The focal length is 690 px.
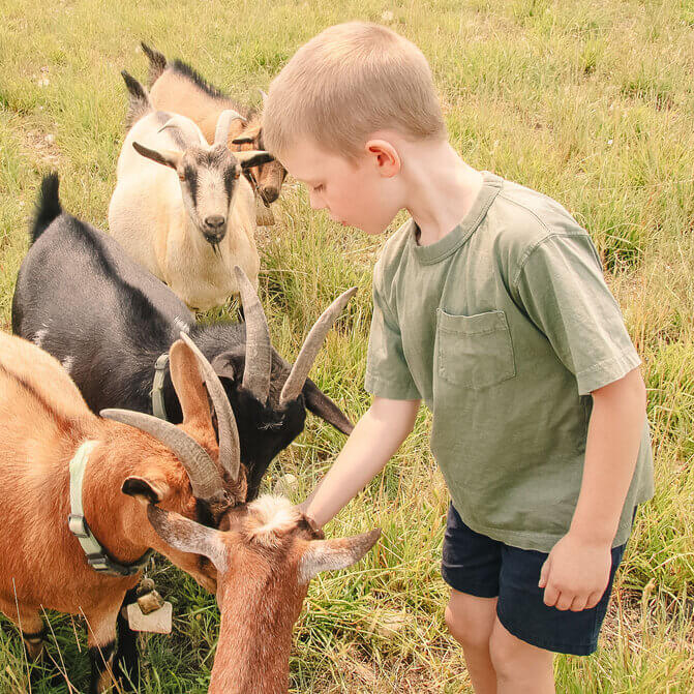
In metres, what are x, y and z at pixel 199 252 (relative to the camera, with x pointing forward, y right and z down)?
(4.30, -0.92, -0.59)

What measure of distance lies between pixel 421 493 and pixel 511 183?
1608 mm

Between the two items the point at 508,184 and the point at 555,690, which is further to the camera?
the point at 555,690

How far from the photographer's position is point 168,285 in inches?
172

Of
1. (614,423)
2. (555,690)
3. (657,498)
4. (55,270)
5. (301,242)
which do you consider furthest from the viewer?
(301,242)

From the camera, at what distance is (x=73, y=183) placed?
5277 millimetres

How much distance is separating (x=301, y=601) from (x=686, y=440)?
6.65 feet

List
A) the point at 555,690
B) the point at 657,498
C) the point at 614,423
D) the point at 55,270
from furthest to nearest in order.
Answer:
the point at 55,270
the point at 657,498
the point at 555,690
the point at 614,423

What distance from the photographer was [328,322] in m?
2.43

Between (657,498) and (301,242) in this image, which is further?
(301,242)

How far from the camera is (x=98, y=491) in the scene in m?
2.13

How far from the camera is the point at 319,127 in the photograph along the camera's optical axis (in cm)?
150

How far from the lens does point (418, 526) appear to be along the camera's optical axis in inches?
108

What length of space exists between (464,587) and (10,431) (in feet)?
5.46

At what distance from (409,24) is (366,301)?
16.7 ft

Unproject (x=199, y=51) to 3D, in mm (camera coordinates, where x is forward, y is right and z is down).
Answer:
(7672, -1646, -3291)

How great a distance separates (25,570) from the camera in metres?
2.27

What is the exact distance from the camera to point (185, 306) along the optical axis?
396 cm

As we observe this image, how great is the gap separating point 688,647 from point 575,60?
222 inches

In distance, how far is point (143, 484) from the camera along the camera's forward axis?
6.07ft

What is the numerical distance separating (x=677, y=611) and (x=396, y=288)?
5.61 feet

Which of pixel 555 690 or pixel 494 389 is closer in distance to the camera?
pixel 494 389

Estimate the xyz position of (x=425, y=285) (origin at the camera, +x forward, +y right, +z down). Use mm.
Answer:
(1608, 183, -142)
